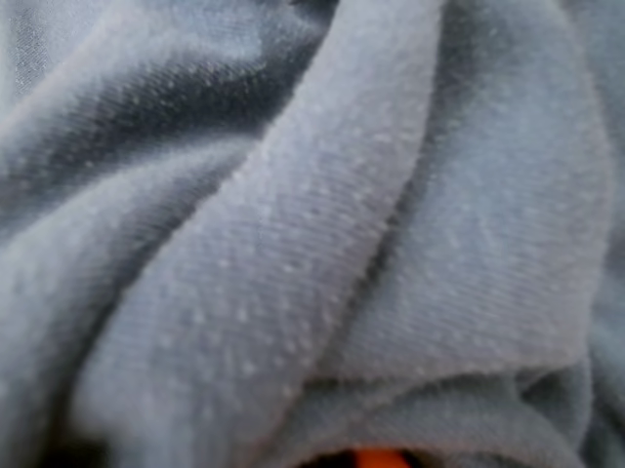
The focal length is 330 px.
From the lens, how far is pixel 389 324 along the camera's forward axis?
0.079 m

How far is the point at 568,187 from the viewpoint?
62 millimetres

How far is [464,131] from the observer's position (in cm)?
9.2

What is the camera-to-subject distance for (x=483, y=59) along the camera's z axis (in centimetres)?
9.3

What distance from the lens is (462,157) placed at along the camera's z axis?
0.296 ft

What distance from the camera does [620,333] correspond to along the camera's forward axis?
0.071 meters
